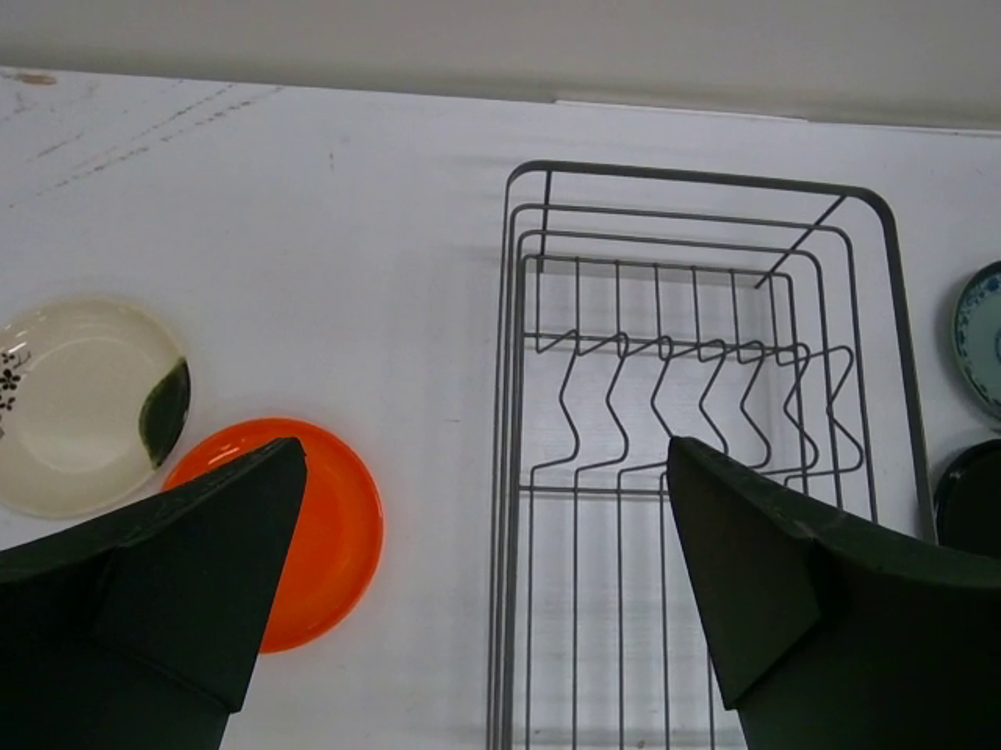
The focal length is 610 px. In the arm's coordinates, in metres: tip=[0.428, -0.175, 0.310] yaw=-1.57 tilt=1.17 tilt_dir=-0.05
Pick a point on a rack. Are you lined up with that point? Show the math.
Rack: at (717, 308)
Spot straight below the gripper: (454, 521)
Gap right in the image ≈ 0.204 m
Gap up in the image ≈ 0.164 m
Image right, in the arm's axes = (cos(yaw), sin(yaw)) = (cos(-1.57), sin(-1.57)) = (0.001, -1.000)
Image up, in the arm's axes = (-sin(yaw), cos(yaw)) = (1.000, 0.001)
Move = gap right × image right + gap up × image up = 0.204 × (0.001, -1.000) + 0.164 × (1.000, 0.001) = (0.164, -0.204) m
Goal = tip + move = (0.428, -0.175) + (0.164, -0.204) = (0.592, -0.379) m
Length of the move = √(0.164² + (-0.204)²) = 0.262 m
Lined up (within 0.02 m)? 0.262 ≥ 0.02, so no
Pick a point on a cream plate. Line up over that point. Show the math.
Cream plate: at (96, 382)
Spot straight below the gripper: (454, 521)
Gap right in the image ≈ -0.253 m
Gap up in the image ≈ 0.096 m
Image right, in the arm's axes = (cos(yaw), sin(yaw)) = (cos(-1.57), sin(-1.57)) = (0.001, -1.000)
Image up, in the arm's axes = (-sin(yaw), cos(yaw)) = (1.000, 0.001)
Move = gap right × image right + gap up × image up = -0.253 × (0.001, -1.000) + 0.096 × (1.000, 0.001) = (0.096, 0.253) m
Goal = tip + move = (0.428, -0.175) + (0.096, 0.253) = (0.524, 0.078) m
Length of the move = √(0.096² + 0.253²) = 0.271 m
Lined up before the move (within 0.02 m)? 0.271 ≥ 0.02, so no
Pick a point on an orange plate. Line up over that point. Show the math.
Orange plate: at (332, 561)
Spot straight below the gripper: (454, 521)
Gap right in the image ≈ -0.082 m
Gap up in the image ≈ -0.026 m
Image right, in the arm's axes = (cos(yaw), sin(yaw)) = (cos(-1.57), sin(-1.57)) = (0.001, -1.000)
Image up, in the arm's axes = (-sin(yaw), cos(yaw)) = (1.000, 0.001)
Move = gap right × image right + gap up × image up = -0.082 × (0.001, -1.000) + (-0.026) × (1.000, 0.001) = (-0.026, 0.082) m
Goal = tip + move = (0.428, -0.175) + (-0.026, 0.082) = (0.402, -0.093) m
Length of the move = √((-0.026)² + 0.082²) = 0.086 m
Lined up before the move (within 0.02 m)? 0.086 ≥ 0.02, so no
